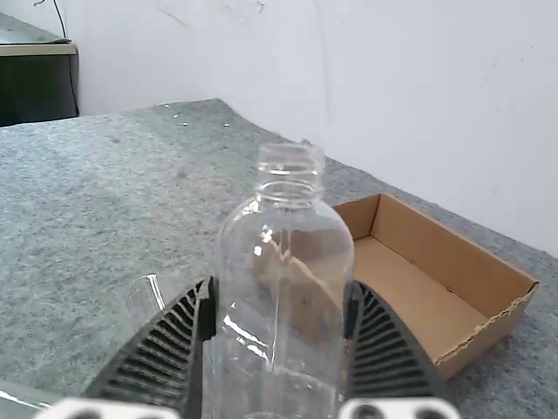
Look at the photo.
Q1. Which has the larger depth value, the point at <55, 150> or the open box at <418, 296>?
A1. point at <55, 150>

